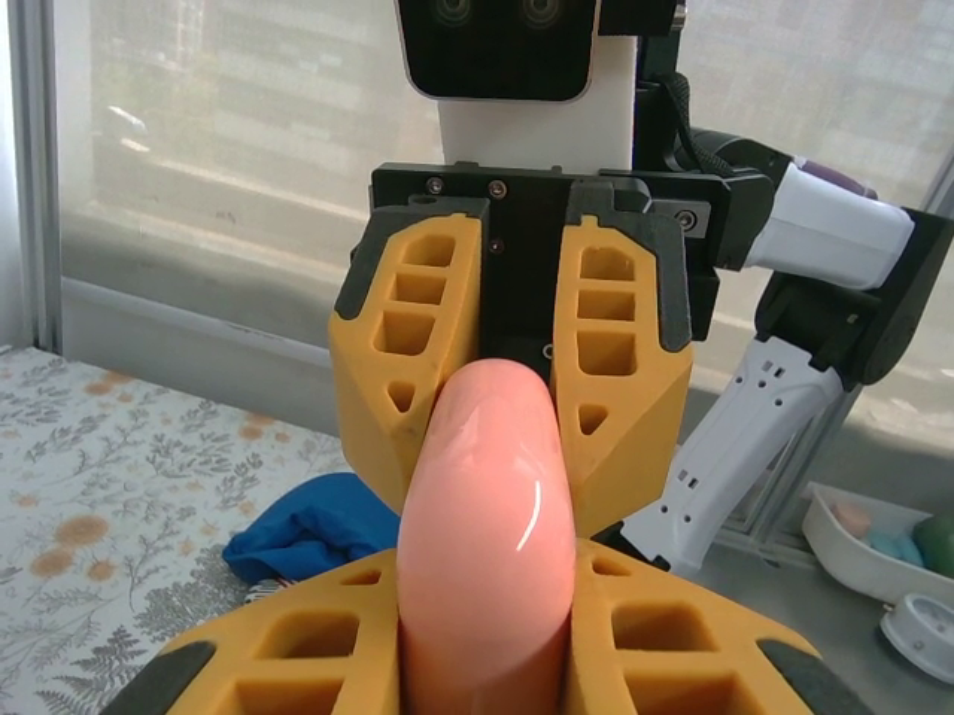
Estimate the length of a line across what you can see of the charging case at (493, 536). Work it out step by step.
Physical size: about 2.1 cm
Endpoints: (398, 536), (574, 536)
Apparent size = 574 - 398 = 176 px
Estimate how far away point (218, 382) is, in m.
0.88
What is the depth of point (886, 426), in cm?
76.5
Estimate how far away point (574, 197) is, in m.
0.13
